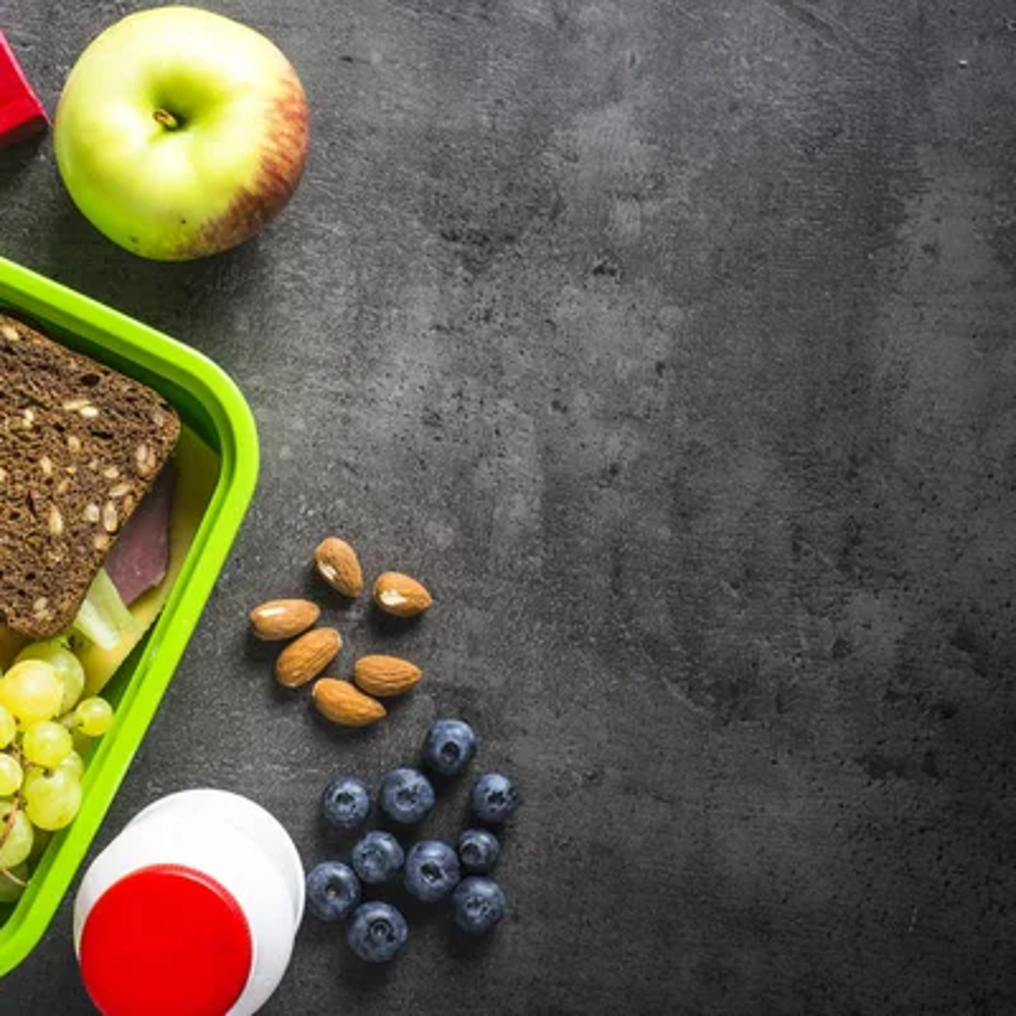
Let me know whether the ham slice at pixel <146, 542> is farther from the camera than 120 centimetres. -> No.
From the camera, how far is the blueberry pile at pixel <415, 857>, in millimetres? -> 719 millimetres.
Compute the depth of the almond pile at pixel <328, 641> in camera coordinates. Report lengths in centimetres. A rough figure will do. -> 72 centimetres.
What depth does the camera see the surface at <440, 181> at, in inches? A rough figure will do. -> 28 inches.
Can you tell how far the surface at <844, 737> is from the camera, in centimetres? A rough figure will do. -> 74 centimetres.
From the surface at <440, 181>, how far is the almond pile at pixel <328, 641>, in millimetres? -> 157 millimetres.
